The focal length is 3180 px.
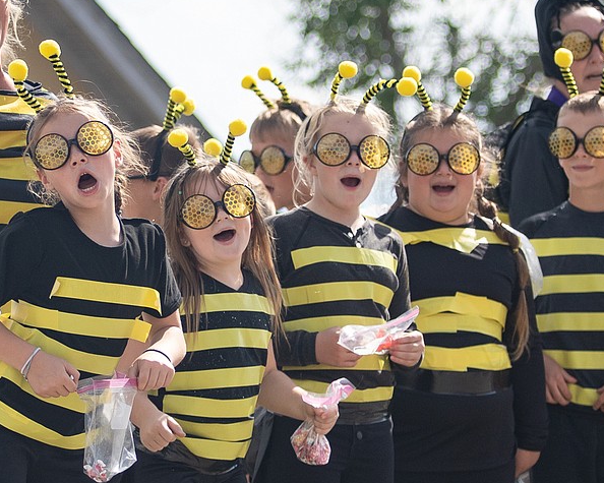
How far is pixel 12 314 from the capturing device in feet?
28.6

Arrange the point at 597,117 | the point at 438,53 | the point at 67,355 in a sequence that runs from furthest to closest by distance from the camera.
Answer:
the point at 438,53 > the point at 597,117 > the point at 67,355

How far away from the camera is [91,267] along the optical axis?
338 inches

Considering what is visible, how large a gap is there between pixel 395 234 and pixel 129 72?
17.9 m

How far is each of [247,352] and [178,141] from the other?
26.4 inches

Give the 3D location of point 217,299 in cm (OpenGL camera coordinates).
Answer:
(-25, -17, -942)

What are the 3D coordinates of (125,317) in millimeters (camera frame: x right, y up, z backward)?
(-480, -208, -8662)

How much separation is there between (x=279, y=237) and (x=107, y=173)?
1.33 meters

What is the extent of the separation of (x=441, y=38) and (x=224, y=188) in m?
17.6

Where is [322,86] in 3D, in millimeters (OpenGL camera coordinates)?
(180, 1335, -27507)

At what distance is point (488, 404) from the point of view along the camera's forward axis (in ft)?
33.0

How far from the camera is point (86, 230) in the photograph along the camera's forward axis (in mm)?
8731

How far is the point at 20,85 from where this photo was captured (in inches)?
371

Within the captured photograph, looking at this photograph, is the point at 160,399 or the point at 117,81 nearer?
the point at 160,399

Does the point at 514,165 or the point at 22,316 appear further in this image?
the point at 514,165

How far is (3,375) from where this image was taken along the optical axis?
8507mm

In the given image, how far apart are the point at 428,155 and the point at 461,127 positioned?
166mm

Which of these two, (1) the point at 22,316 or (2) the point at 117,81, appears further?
(2) the point at 117,81

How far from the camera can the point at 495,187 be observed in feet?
39.8

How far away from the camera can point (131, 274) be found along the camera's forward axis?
8.70 metres

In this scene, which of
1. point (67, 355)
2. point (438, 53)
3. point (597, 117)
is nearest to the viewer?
point (67, 355)

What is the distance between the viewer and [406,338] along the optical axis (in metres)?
9.54

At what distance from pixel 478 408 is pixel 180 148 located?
1.25 meters
